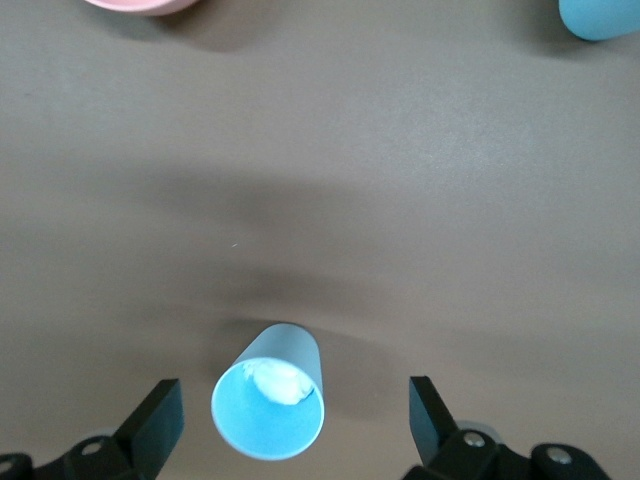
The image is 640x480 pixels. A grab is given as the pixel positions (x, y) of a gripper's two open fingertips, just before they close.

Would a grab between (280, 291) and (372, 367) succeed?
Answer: No

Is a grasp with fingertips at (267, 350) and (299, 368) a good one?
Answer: No

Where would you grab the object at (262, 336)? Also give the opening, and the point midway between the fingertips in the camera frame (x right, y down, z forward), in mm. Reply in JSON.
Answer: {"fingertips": [[235, 339], [335, 377]], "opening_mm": 90, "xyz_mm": [-31, 99, 328]}

